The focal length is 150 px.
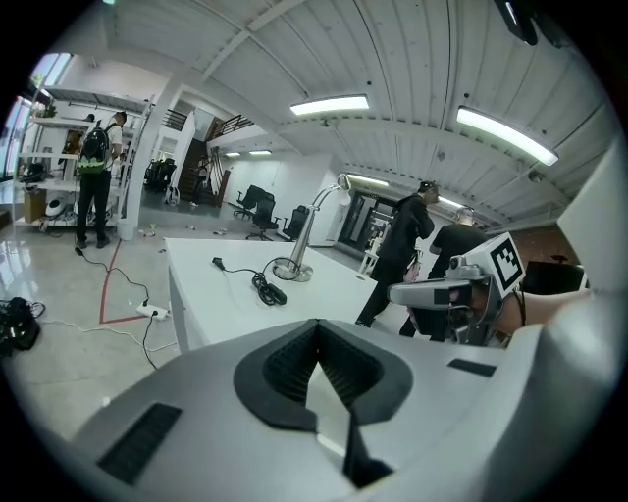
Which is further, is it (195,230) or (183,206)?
(183,206)

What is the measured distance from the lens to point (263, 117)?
2498 millimetres

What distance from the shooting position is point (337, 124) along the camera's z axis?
2.173m

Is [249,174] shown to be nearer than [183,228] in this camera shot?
No

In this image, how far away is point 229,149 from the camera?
449.5cm

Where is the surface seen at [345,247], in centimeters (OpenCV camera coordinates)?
(103.6, -8.5, 485.1)

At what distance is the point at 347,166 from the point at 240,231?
3.472 meters

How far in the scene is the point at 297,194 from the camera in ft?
12.892

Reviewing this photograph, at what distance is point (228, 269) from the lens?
388mm

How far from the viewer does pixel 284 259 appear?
1.747ft

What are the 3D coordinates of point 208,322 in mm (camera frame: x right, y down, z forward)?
(-181, 123, 206)

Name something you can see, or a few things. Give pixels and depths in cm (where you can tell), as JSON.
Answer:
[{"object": "black cord", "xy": [263, 286]}, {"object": "desk lamp", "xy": [305, 236], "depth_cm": 50.6}]

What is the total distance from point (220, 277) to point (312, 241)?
156.74 inches

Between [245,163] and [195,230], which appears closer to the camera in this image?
[195,230]

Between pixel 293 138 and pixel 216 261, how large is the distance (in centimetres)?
406.3

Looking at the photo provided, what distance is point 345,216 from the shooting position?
15.794 feet

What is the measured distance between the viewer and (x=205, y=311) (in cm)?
22.3

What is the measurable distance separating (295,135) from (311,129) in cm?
77.5
